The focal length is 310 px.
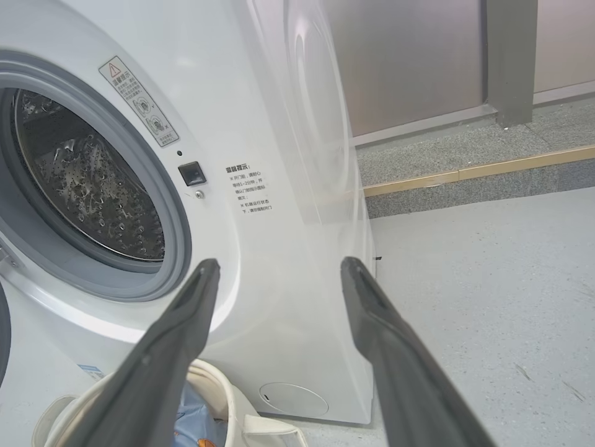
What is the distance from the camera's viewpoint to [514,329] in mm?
589

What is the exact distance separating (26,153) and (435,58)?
1185mm

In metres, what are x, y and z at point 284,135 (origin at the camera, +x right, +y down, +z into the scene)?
(-0.012, -0.078, 0.270)

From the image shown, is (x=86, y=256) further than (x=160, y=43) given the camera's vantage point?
Yes

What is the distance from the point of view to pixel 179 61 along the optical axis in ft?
0.75

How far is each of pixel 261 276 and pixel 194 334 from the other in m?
0.26

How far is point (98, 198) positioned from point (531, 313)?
0.81m

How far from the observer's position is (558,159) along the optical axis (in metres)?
0.83

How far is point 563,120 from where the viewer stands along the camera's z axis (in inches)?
37.11

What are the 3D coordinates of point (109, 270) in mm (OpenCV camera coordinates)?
(-318, 79, 498)

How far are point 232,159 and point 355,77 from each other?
103.2 centimetres

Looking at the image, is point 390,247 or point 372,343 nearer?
point 372,343

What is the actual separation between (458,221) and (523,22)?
23.58 inches

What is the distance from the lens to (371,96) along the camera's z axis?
3.829 ft

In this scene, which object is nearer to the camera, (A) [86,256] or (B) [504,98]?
(A) [86,256]

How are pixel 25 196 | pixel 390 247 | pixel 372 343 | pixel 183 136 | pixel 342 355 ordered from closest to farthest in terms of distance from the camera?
pixel 372 343 → pixel 183 136 → pixel 342 355 → pixel 25 196 → pixel 390 247

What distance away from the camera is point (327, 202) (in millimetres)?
386

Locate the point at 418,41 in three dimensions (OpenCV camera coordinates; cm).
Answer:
(40.7, -61.5, 104.7)

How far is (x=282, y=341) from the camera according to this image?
15.80 inches

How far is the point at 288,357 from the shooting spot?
419mm

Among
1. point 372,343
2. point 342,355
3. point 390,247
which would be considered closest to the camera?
point 372,343

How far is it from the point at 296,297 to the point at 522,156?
847mm

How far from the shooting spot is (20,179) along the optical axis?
437 mm
